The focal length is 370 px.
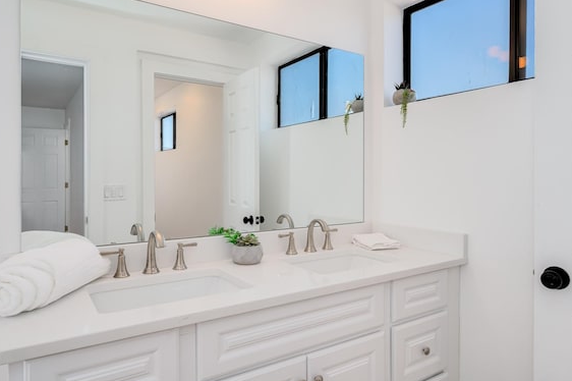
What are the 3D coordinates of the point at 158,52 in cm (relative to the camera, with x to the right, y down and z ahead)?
(-52, -56, 149)

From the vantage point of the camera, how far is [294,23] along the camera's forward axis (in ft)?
6.00

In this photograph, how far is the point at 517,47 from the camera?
161cm

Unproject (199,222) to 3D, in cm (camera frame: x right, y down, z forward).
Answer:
(-38, 14, 161)

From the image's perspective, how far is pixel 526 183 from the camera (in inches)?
59.0

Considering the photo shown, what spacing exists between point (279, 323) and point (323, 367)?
0.83 feet

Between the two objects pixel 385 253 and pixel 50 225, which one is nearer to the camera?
pixel 50 225

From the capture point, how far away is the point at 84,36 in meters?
1.34

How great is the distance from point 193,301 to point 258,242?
53 centimetres

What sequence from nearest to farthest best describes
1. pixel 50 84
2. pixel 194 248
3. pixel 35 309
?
pixel 35 309 < pixel 50 84 < pixel 194 248

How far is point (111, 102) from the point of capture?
1.40 m

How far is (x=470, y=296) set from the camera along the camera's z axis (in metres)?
1.70

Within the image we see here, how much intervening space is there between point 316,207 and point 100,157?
1.07 metres

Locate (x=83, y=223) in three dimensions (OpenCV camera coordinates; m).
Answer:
(-0.74, 0.12, 1.35)

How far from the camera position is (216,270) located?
4.82 ft

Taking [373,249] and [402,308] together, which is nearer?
[402,308]

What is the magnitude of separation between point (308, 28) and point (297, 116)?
0.45m

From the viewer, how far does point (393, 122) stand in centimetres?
202

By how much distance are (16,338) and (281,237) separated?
1.14 metres

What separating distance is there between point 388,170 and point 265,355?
1.29 meters

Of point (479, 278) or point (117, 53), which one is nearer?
point (117, 53)

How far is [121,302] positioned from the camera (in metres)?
1.28

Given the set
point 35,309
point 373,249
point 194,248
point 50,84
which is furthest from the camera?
point 373,249
